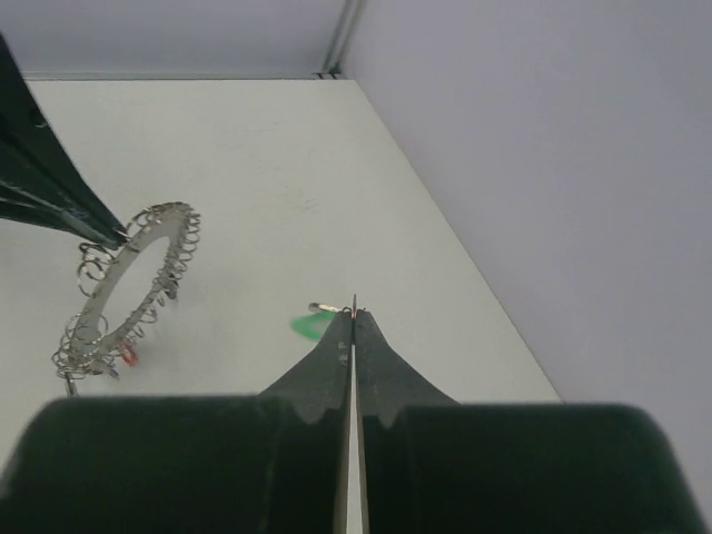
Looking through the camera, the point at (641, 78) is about 17.9 inches away.
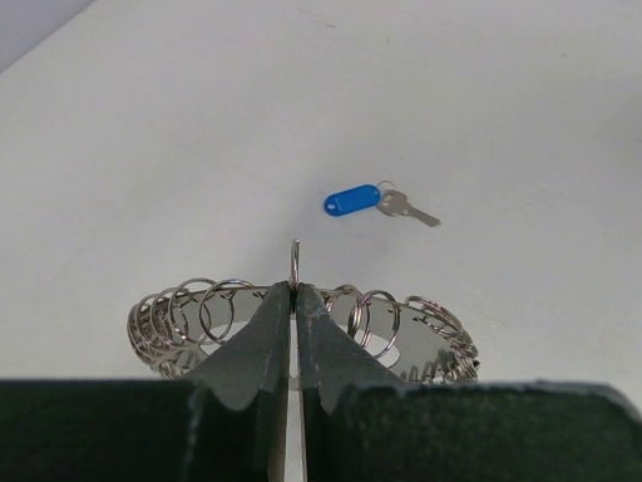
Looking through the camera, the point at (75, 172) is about 17.7 inches away.
